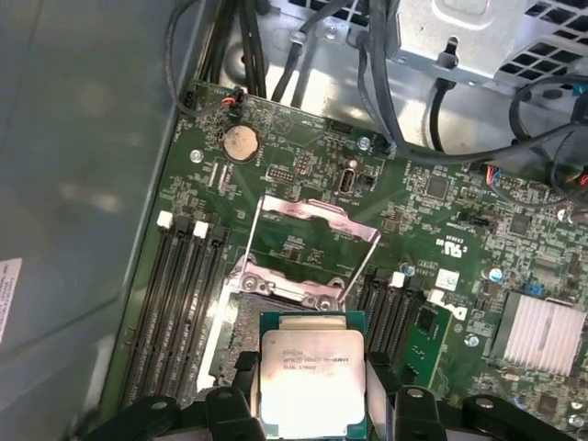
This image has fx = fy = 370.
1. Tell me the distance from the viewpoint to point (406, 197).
It's 22.4 cm away.
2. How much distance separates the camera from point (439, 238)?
Estimated at 22.5 cm.
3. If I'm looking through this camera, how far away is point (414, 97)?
I'd say 23.6 cm.
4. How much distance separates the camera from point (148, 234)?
I'd say 21.7 cm.
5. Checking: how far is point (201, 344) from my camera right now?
Its depth is about 21.8 cm.
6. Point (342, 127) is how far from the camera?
21.7 cm from the camera.
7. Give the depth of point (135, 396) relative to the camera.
Close to 21.7 cm.
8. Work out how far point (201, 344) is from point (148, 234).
It's about 7.3 cm.
